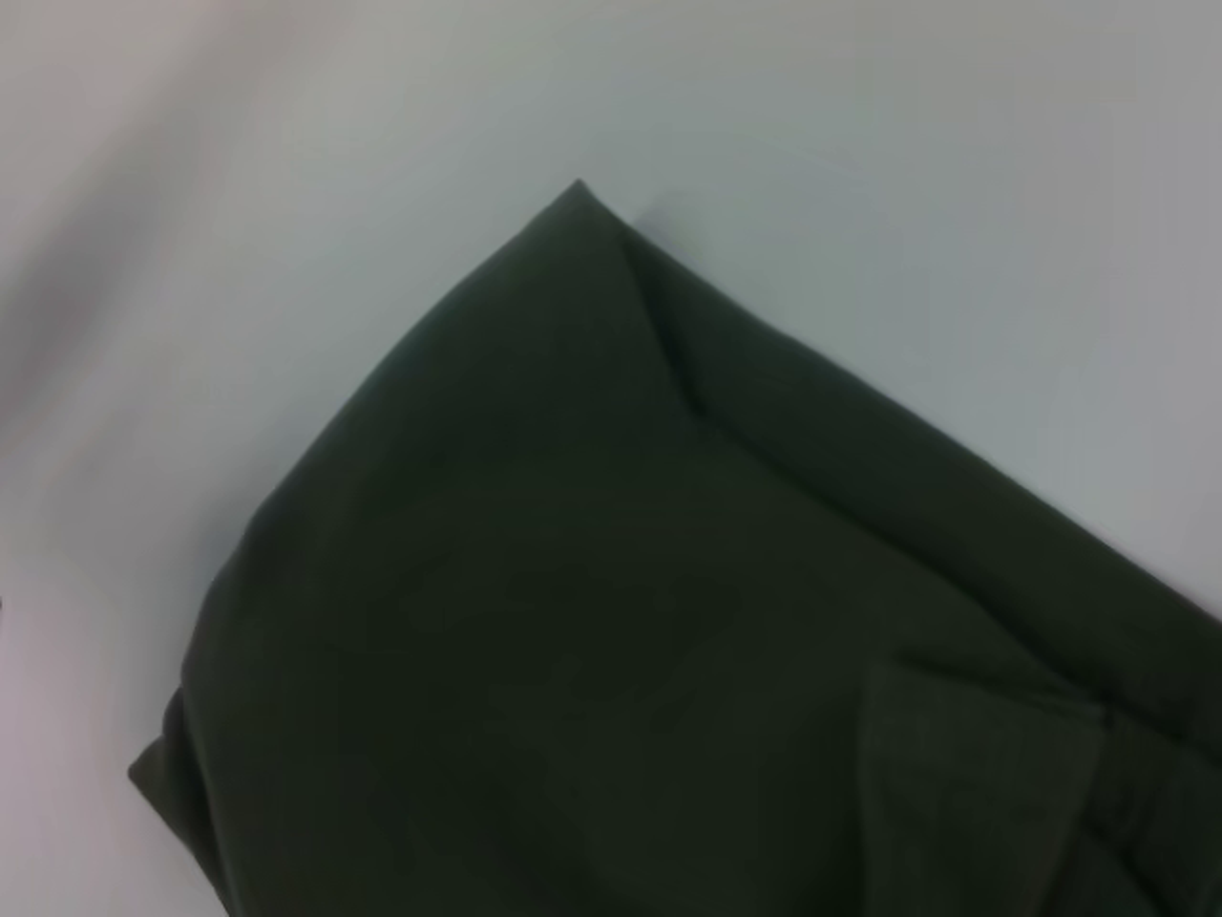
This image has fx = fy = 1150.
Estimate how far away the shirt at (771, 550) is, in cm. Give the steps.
Actual size ≈ 24.9 cm
Edge pixels: (237, 550), (1114, 550)
Size in pixels = 1114 - 237 = 877 px
Depth = focal length · actual size / size in pixels = 1150 · 24.9 / 877 = 32.7 cm
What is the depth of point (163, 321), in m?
0.42
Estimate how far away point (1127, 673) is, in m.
0.28
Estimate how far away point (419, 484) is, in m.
0.35
